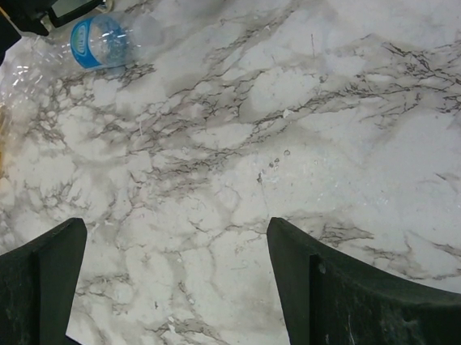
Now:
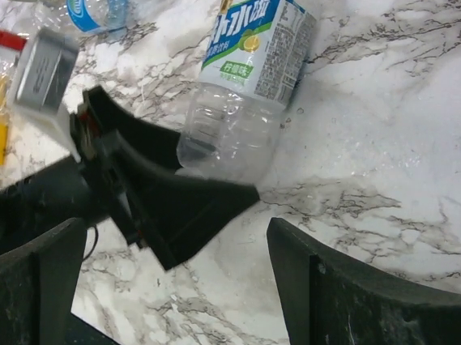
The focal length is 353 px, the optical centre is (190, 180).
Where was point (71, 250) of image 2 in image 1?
on the gripper
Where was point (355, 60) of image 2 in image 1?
[333, 112]
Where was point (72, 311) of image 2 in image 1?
[67, 333]
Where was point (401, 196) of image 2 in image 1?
[373, 229]
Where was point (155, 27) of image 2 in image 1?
[152, 69]
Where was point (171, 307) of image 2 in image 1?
[168, 328]
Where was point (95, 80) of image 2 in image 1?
[93, 113]
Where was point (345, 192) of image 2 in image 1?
[327, 224]
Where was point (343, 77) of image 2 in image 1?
[323, 125]
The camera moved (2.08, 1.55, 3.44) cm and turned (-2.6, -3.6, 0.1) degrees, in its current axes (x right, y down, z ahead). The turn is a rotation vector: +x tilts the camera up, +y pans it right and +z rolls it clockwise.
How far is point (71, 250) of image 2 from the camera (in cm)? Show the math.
Match in image 1: it moves with the camera, so can't triangulate
Estimated depth ≈ 13.0 cm
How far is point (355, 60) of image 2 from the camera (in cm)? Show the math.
Match in image 1: (333, 112)
Lens distortion: small
Without the rotation = (333, 112) rotated by (2.6, 3.6, -0.1) degrees = (361, 93)
Parallax in y = 93 − 60 = 33 px
Pixels from centre = 93 − 180 = -87 px
Depth = (focal length × move down − pixels from centre × move ahead) ÷ parallax = (353 × 1.55 − (-87) × 3.44) ÷ 33 = (547.15 − (-299.28)) ÷ 33 = 846.43 ÷ 33 = 25.6 cm
